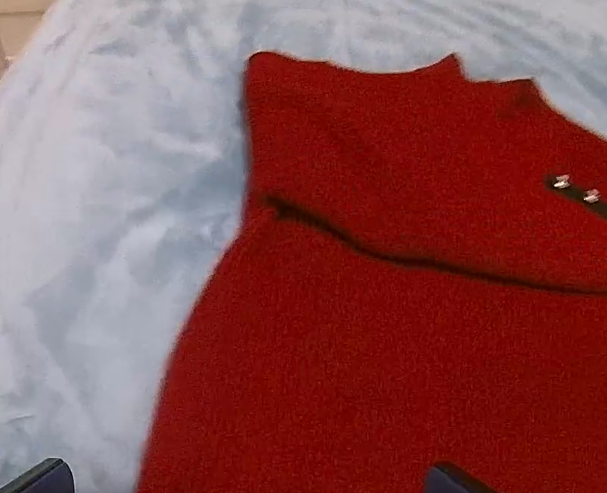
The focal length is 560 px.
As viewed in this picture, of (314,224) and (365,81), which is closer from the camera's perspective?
(314,224)

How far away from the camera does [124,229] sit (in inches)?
14.03

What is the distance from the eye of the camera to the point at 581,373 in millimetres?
355

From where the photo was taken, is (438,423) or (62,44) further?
(62,44)

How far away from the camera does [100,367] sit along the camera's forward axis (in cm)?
30.2

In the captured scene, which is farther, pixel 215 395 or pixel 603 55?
pixel 603 55

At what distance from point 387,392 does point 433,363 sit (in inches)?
1.49

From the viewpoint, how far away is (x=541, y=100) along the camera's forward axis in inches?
20.38

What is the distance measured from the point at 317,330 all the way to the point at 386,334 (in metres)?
0.04

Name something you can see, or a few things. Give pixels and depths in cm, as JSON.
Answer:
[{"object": "red knit garment", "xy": [440, 341], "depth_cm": 34.9}, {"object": "light blue bed cover", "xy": [91, 192], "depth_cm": 36.5}]

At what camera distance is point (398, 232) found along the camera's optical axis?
38.2 centimetres

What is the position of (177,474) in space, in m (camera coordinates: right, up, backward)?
(-0.068, -0.122, -0.274)

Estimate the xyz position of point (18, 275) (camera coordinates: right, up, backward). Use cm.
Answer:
(-18.0, -1.4, -31.8)

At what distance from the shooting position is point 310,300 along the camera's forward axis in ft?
1.14

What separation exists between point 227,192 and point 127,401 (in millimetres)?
165

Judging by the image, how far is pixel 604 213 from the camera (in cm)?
43.7

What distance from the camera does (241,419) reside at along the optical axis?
297 mm

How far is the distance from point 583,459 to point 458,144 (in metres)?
0.26
